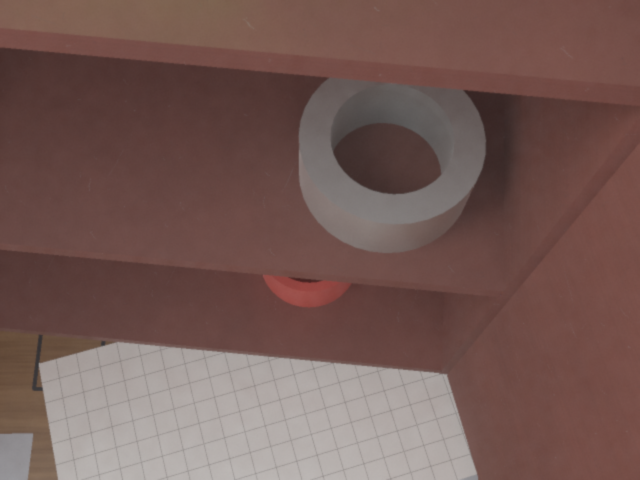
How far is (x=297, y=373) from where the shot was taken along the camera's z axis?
727 mm

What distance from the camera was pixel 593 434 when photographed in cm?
42.1

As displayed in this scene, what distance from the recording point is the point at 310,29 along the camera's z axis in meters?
0.286

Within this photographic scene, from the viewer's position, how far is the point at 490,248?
510 millimetres

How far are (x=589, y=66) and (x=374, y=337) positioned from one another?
1.550ft

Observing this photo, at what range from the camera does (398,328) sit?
28.81 inches

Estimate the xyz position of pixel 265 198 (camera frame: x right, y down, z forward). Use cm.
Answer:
(-3.6, -2.7, 51.9)

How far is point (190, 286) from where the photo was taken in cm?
74.2

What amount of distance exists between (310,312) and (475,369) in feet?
0.576

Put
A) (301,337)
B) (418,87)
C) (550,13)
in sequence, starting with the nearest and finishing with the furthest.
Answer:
(550,13), (418,87), (301,337)

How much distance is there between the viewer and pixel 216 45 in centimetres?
28.3

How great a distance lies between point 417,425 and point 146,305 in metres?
0.271

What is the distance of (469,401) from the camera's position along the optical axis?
26.19 inches

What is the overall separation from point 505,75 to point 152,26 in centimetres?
12.8

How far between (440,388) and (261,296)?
18.5cm

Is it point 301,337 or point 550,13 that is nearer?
point 550,13

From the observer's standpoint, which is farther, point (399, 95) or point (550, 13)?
point (399, 95)

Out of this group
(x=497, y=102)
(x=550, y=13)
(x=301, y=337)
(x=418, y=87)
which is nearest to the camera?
(x=550, y=13)

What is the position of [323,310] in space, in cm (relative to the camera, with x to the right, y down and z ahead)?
(0.3, 6.6, 73.7)

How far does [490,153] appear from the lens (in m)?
0.535

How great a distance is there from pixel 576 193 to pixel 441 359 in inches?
14.91

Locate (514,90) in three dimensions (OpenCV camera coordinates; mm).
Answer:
(71, -55, 290)
